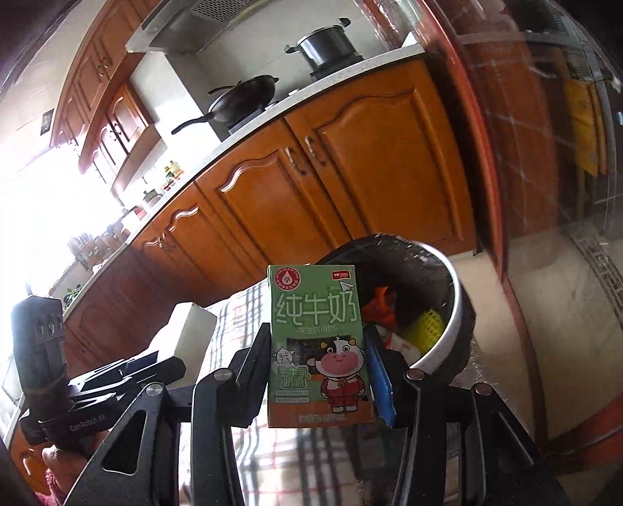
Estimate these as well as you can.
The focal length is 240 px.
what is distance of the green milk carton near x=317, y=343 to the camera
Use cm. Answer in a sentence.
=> The distance from the camera to the green milk carton near x=317, y=343 is 10.0 cm.
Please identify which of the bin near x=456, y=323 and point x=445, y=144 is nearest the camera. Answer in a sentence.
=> Of the bin near x=456, y=323 and point x=445, y=144, nearest the camera position is the bin near x=456, y=323.
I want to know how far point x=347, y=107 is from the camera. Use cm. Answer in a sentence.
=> The distance between the camera and point x=347, y=107 comes out to 57.0 cm.
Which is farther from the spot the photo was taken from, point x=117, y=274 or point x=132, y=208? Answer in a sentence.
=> From the camera's viewpoint, the farther of point x=117, y=274 and point x=132, y=208 is point x=132, y=208.
